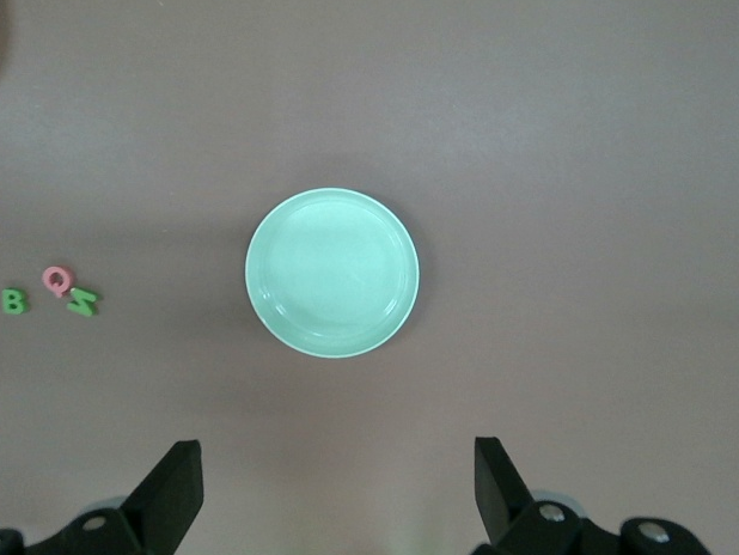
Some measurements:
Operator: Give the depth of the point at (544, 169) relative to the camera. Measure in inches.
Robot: 20.3 in
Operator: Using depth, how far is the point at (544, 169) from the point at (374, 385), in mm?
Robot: 325 mm
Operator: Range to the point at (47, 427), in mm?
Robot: 609 mm
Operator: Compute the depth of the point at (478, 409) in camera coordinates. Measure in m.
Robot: 0.584 m
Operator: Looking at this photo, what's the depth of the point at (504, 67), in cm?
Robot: 49.4 cm
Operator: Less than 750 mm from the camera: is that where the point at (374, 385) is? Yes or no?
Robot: Yes
